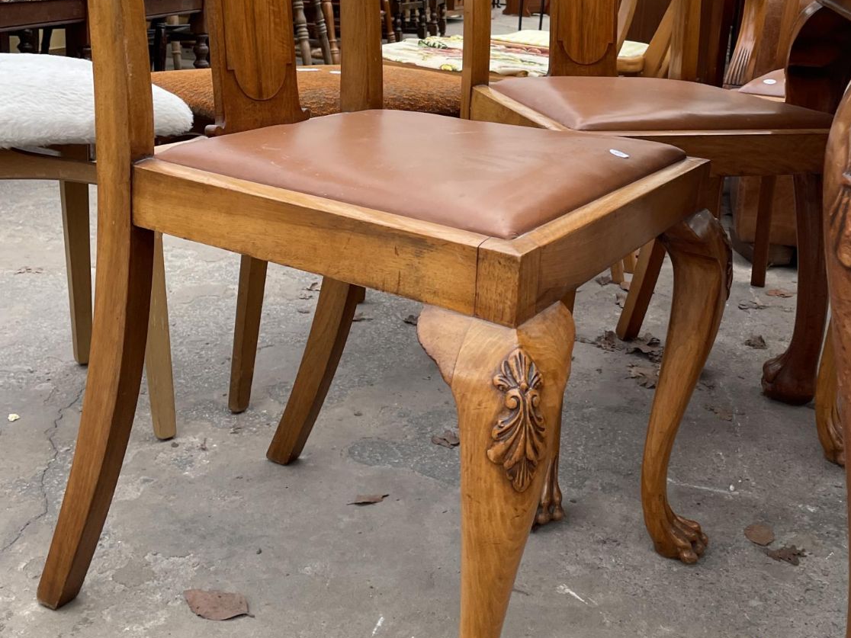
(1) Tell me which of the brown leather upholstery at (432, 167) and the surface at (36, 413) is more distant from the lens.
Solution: It would be the surface at (36, 413).
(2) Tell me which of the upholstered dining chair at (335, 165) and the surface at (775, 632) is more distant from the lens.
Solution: It would be the surface at (775, 632).
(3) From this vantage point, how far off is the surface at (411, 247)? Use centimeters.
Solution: Its depth is about 90.9 cm.
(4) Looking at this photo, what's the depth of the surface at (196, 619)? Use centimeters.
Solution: Roughly 114.9 cm.
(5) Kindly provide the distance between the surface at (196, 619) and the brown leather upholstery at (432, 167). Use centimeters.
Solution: Approximately 50.0 cm.
